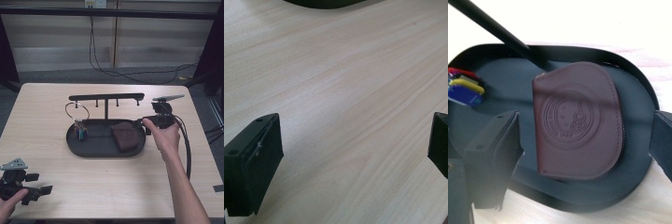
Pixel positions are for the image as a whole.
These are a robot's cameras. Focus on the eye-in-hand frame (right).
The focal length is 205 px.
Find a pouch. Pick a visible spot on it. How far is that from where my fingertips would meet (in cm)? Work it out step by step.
Where the fingertips would meet: pixel (583, 126), depth ≈ 11.2 cm
Pouch: pixel (578, 120), depth ≈ 18.5 cm
Ahead = object depth − fingertip depth = 18.5 − 11.2 = 7.3 cm
Right of the fingertips ≈ 0.1 cm
Down from the fingertips ≈ 0.0 cm
Distance = √(ahead² + right² + down²) = √(7.3² + 0.1² + 0.0²) = 7.3 cm
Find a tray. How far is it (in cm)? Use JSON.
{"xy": [453, 135], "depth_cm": 29.0}
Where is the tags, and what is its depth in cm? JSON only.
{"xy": [461, 90], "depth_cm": 24.8}
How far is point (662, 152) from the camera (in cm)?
9.2
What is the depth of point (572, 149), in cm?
18.3
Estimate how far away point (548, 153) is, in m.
0.190
